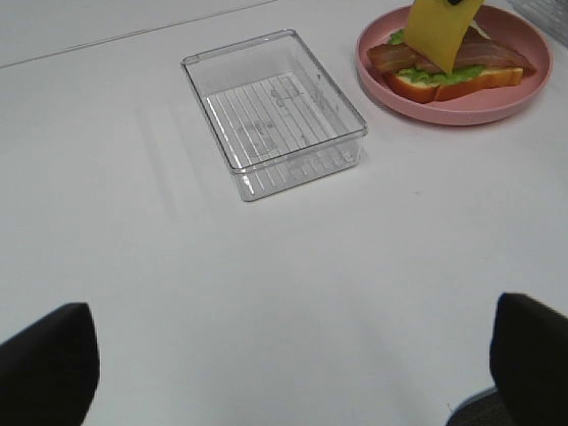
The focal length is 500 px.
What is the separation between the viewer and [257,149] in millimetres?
517

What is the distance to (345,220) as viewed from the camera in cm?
45.2

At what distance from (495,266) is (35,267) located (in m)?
0.39

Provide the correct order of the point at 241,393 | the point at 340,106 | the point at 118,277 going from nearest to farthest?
1. the point at 241,393
2. the point at 118,277
3. the point at 340,106

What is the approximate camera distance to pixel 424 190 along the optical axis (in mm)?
468

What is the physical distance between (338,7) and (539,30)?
0.846 feet

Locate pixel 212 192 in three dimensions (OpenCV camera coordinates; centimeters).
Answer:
(-6.9, -2.0, 48.4)

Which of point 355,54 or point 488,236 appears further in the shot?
point 355,54

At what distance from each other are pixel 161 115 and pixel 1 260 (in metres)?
0.22

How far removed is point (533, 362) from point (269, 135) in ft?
1.47

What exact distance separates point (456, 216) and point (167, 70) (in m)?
0.38

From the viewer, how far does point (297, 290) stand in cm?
40.9

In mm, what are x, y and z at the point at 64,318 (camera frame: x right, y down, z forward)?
(-46, 22, 107)

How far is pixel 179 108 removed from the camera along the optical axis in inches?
22.34

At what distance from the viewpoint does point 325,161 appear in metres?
0.47

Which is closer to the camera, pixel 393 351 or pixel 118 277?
pixel 393 351

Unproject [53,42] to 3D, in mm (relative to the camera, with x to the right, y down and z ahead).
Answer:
(-304, -226, 671)

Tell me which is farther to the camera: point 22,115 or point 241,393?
point 22,115

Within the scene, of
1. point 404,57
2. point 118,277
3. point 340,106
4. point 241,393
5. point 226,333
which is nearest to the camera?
point 241,393

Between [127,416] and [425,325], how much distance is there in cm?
22.3

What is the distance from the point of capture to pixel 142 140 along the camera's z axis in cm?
53.8

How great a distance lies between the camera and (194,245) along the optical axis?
17.52 inches

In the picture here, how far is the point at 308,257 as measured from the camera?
0.43 metres
